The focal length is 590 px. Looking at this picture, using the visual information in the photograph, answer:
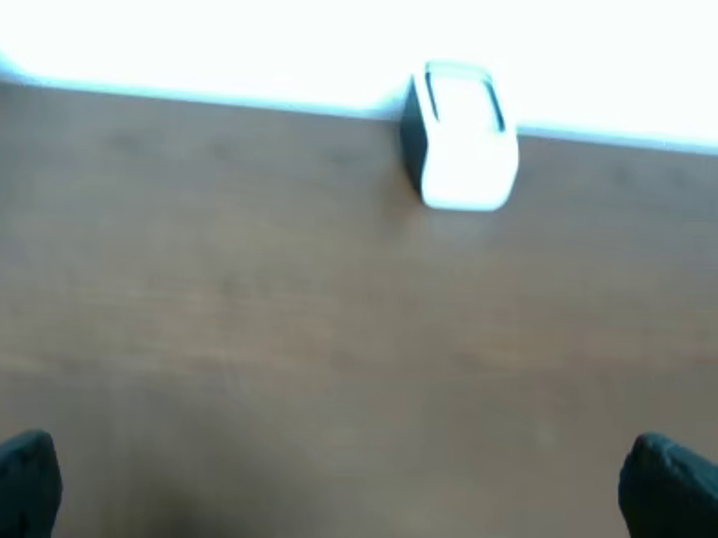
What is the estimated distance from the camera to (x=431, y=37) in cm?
59.3

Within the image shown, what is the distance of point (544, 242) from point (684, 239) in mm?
172

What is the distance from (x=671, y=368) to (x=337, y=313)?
258mm

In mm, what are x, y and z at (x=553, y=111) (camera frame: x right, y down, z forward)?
(226, -184, 692)

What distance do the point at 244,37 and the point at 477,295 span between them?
32.4 centimetres

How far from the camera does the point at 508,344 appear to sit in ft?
1.43

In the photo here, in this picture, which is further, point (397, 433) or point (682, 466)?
point (397, 433)

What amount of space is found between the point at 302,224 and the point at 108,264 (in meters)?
0.15

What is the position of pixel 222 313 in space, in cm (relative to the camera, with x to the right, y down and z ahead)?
(-9.1, 3.0, 39.3)

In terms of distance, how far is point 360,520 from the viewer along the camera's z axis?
12.23 inches

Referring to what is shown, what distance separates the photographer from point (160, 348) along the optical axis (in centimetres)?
36.2

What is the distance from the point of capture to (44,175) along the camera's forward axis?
45.4cm

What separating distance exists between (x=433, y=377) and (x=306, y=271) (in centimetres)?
12.2

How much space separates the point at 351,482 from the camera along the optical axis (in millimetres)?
326

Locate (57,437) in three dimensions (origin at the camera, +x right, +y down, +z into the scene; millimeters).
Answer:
(-159, 89, 305)

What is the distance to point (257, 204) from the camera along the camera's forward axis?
48.8 cm

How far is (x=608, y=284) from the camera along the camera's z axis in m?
0.52

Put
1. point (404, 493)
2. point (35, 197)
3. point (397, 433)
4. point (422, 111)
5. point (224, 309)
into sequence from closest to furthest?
point (404, 493)
point (397, 433)
point (224, 309)
point (35, 197)
point (422, 111)

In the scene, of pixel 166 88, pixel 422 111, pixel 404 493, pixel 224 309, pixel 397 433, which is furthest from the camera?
pixel 166 88

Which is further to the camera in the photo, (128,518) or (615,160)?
(615,160)

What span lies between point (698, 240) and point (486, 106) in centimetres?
26.8

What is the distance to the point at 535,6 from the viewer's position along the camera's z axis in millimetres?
594

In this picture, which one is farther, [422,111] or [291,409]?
[422,111]
